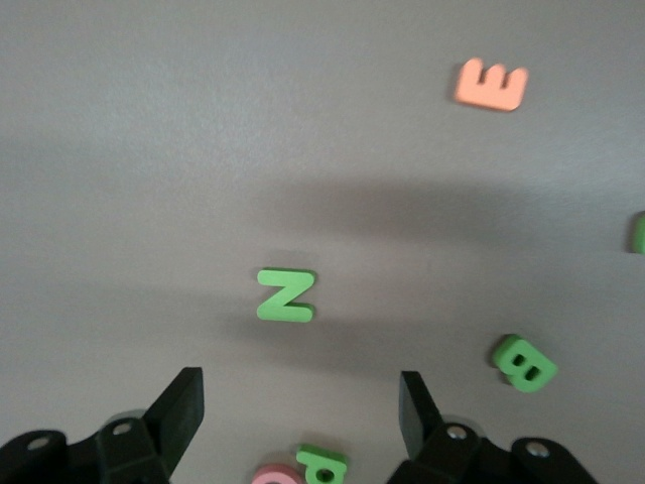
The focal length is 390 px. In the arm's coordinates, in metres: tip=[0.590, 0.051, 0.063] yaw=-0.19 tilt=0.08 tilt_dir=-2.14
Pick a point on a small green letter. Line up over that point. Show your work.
Small green letter: pixel (278, 308)
Spot straight below the gripper: (311, 333)
Offset right in the image ≈ -0.018 m
Offset up in the image ≈ 0.018 m
Image right, in the arm's axes = (cos(yaw), sin(yaw)) = (cos(-0.19), sin(-0.19)) = (0.982, -0.189)
Image up, in the arm's axes = (-sin(yaw), cos(yaw)) = (0.189, 0.982)
Move = offset right * image right + offset up * image up = -0.018 * (0.982, -0.189) + 0.018 * (0.189, 0.982) = (-0.014, 0.021) m
Goal = tip + move = (0.590, 0.051) + (-0.014, 0.021) = (0.576, 0.072) m
Distance to move = sqrt((-0.014)^2 + 0.021^2) = 0.025 m
Already lined up (within 0.02 m)? 0.025 >= 0.02, so no
